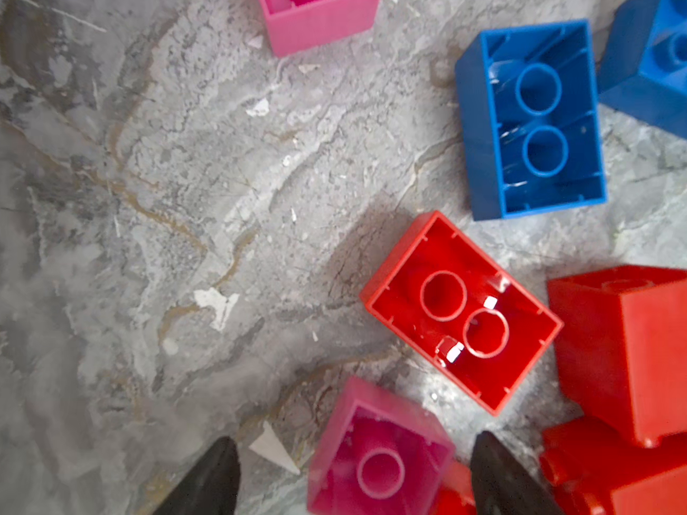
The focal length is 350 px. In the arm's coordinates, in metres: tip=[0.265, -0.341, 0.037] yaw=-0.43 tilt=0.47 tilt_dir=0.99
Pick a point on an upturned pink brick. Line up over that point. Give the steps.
Upturned pink brick: pixel (379, 467)
Going straight down, the gripper lands at: (349, 446)
Gap right in the image: about 0.009 m
Gap up in the image: about -0.008 m
Image right, in the arm's axes = (cos(yaw), sin(yaw)) = (cos(-0.43), sin(-0.43)) = (0.909, -0.417)
Image up, in the arm's axes = (-sin(yaw), cos(yaw)) = (0.417, 0.909)
Move = gap right * image right + gap up * image up = 0.009 * (0.909, -0.417) + (-0.008) * (0.417, 0.909) = (0.005, -0.011) m
Goal = tip + move = (0.265, -0.341) + (0.005, -0.011) = (0.270, -0.352) m
Distance to move = sqrt(0.005^2 + (-0.011)^2) = 0.012 m
Lined up already (within 0.02 m)? 0.012 < 0.02, so yes
